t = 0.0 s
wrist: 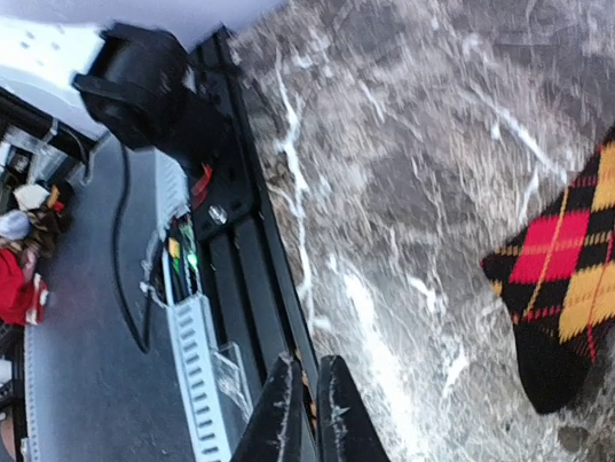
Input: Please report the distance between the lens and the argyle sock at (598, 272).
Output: About 16.6 cm.
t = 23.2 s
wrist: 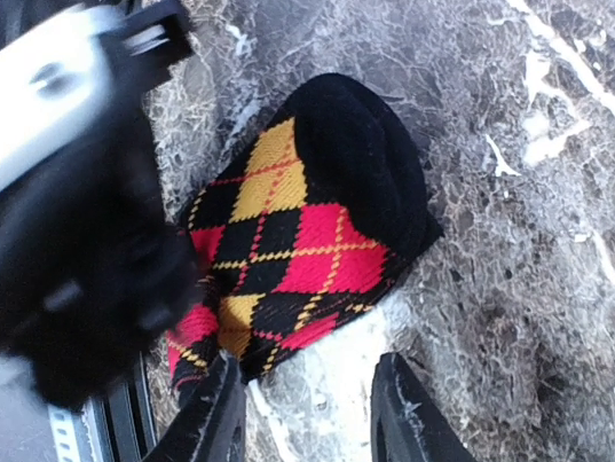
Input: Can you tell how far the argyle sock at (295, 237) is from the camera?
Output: Depth: 13.6 cm.
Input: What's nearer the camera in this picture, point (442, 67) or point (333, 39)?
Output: Closer: point (442, 67)
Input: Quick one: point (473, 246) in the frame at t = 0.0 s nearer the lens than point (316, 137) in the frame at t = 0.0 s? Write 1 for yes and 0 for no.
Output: 1
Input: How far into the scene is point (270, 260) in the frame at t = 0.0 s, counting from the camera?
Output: Close to 29.8 cm.
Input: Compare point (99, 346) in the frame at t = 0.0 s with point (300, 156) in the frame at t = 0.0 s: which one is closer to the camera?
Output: Should be point (300, 156) in the frame at t = 0.0 s.
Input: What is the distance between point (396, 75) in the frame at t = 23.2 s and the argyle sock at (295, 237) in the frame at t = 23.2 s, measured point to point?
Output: That's roughly 7.3 cm.
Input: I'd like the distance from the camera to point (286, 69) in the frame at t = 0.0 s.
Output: It's about 36.6 cm away.
